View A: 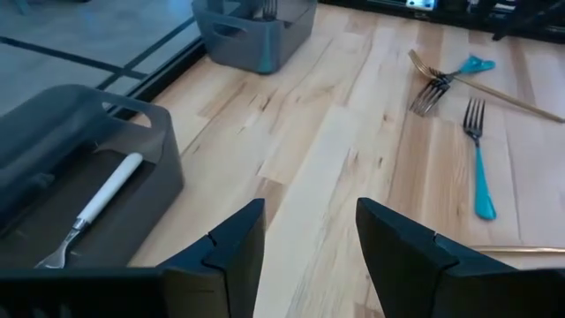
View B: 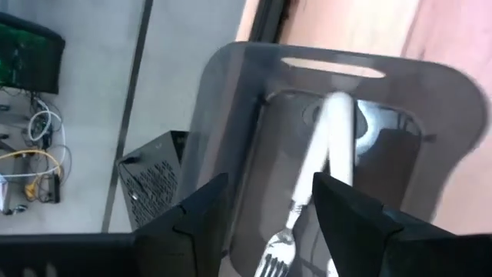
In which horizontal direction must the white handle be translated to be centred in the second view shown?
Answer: Left
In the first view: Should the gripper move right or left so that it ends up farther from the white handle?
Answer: Right
